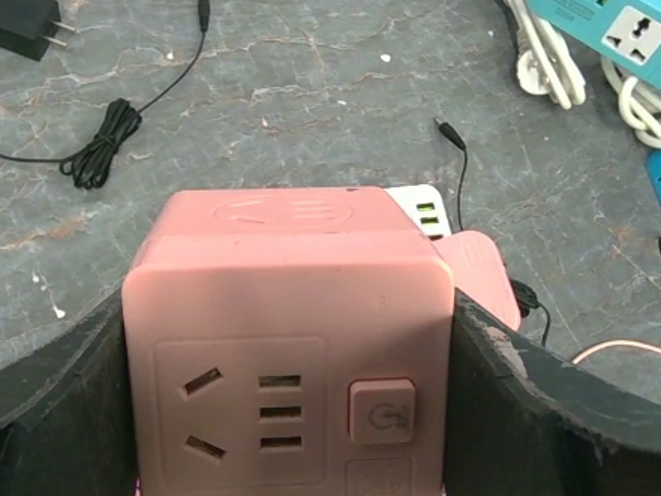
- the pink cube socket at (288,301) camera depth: 11.3 cm
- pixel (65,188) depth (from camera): 38.5 cm
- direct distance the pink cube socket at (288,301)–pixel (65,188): 31.5 cm
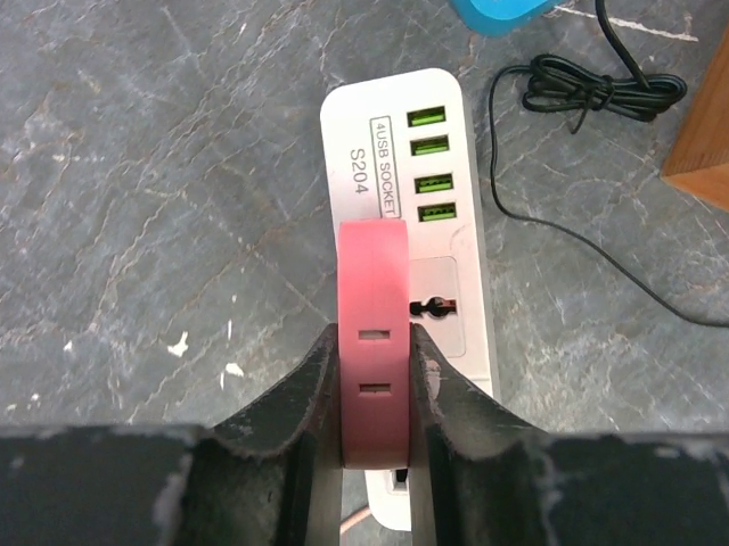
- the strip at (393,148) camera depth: 16.1 cm
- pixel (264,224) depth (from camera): 20.7 cm
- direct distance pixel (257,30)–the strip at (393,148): 8.9 cm
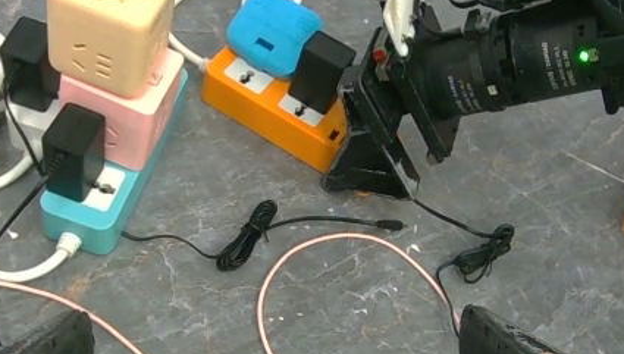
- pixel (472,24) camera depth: 40.3 cm
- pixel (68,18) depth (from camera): 33.8 cm
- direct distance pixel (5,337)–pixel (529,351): 34.2 cm
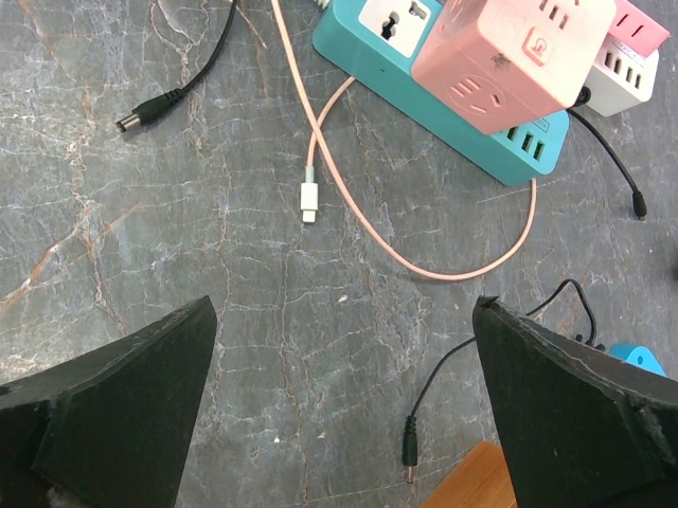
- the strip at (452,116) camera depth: 25.3 cm
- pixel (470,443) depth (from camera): 27.5 cm
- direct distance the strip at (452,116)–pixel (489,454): 19.5 cm
